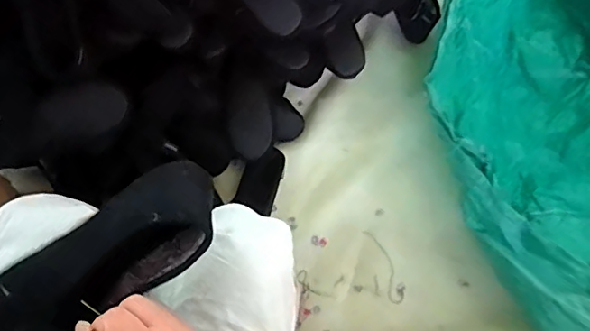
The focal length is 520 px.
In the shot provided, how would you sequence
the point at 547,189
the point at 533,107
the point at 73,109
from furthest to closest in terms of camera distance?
the point at 533,107 > the point at 547,189 > the point at 73,109

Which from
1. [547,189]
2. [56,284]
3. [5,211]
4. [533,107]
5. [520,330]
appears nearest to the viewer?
[56,284]

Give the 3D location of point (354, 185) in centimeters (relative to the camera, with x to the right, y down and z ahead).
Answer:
(11.0, 4.4, 109.4)

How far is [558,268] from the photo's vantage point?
96.8cm

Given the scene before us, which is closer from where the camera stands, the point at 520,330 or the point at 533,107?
the point at 520,330

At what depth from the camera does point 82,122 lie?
807 mm

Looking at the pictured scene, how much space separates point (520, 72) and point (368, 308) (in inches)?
24.72

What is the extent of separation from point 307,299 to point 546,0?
863 millimetres

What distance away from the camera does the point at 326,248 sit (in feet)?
3.385

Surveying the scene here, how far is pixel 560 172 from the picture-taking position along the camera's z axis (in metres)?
1.151

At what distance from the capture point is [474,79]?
3.780ft

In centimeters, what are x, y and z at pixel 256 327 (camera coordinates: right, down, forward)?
(-3.9, 16.1, 50.3)

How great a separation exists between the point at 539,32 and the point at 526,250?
21.53 inches

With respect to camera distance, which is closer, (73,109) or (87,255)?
(87,255)

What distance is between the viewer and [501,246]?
0.981 m

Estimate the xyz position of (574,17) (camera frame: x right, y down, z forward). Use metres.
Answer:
(0.584, -0.312, 1.296)

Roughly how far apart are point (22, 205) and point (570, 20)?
1220 millimetres

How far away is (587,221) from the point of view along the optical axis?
3.486 ft

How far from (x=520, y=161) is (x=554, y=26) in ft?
1.089

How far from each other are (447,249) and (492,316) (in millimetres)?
143

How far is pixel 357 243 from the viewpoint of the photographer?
41.24 inches

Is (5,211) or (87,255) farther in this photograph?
(5,211)

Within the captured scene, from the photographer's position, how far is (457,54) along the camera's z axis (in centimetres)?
113.2
